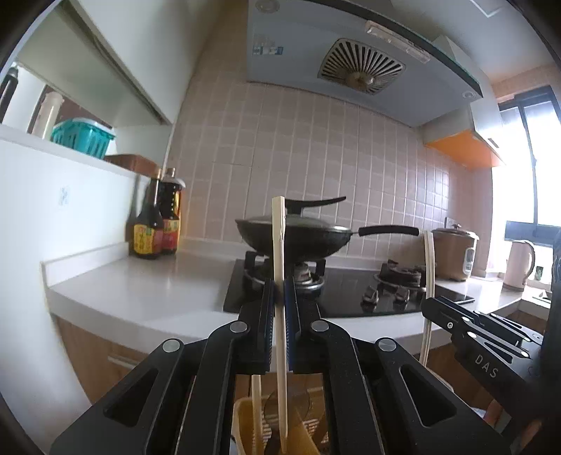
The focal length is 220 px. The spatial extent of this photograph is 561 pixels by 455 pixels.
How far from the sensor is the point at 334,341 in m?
0.070

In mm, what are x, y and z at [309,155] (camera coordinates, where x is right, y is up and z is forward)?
(120, 314, 843)

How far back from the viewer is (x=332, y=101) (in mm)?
837

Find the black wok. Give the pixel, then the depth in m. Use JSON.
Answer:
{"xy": [298, 235], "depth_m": 0.452}

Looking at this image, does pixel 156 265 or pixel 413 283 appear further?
pixel 413 283

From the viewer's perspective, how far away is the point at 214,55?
0.739m

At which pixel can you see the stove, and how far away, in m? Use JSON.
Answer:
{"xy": [351, 298], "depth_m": 0.470}

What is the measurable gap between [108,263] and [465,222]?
1753 millimetres

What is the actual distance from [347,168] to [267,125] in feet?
1.265

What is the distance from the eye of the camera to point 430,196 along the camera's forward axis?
949 mm

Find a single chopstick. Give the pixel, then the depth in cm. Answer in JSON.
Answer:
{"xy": [279, 280], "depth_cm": 12.9}

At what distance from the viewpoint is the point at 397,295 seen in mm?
457

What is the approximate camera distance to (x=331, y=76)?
0.714 m

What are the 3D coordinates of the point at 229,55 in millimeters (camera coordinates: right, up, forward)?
(-241, 847, 750)

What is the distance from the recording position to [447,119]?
27.86 inches

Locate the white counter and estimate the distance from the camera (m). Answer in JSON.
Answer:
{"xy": [158, 291], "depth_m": 0.356}

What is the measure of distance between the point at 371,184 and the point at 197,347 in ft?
3.176

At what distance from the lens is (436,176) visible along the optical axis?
0.950 meters

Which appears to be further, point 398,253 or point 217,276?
point 398,253

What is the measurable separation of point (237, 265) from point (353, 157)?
663 millimetres

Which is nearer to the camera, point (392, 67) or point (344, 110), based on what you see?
point (392, 67)

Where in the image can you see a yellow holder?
(245, 420)
